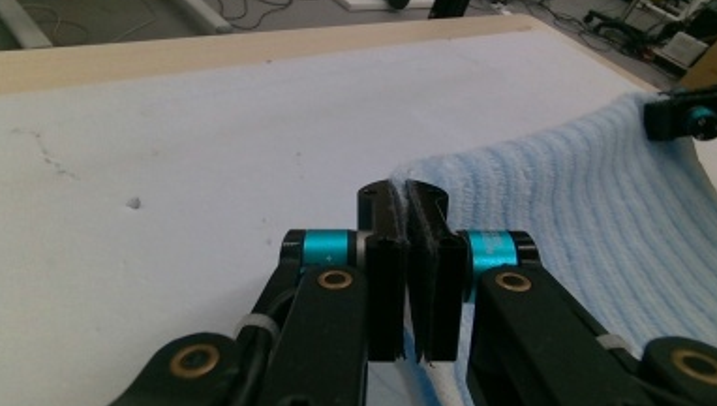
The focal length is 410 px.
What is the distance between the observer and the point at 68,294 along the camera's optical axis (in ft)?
0.462

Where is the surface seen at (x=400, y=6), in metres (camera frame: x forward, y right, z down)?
(2.151, 0.225, -1.047)

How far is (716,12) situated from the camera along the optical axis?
105.81 inches

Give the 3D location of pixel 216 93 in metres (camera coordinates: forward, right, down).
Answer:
(0.242, -0.085, -0.066)

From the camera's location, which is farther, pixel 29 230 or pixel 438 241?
pixel 29 230

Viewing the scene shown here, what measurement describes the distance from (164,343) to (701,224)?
290 millimetres

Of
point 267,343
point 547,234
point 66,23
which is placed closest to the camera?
point 267,343

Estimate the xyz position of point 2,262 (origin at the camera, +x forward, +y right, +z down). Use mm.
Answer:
(143, -125, 21)

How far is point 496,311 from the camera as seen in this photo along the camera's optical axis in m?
0.064

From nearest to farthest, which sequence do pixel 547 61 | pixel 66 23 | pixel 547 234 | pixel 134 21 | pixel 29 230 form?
pixel 29 230 < pixel 547 234 < pixel 547 61 < pixel 66 23 < pixel 134 21

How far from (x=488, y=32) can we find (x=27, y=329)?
46.5 cm

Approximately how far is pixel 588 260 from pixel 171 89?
0.244 m

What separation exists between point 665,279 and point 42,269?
0.283m

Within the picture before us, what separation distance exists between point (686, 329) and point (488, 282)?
0.192 meters

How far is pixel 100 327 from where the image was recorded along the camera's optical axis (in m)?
0.136

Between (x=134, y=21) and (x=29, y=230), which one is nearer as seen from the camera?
(x=29, y=230)

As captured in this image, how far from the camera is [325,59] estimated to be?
305 millimetres

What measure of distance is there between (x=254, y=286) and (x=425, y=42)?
11.91 inches

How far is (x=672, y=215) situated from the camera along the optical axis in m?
0.238

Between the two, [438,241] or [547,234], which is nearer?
[438,241]

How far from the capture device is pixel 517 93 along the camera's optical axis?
35.5 cm

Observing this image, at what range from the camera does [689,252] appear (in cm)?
22.8

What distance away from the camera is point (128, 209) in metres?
0.171
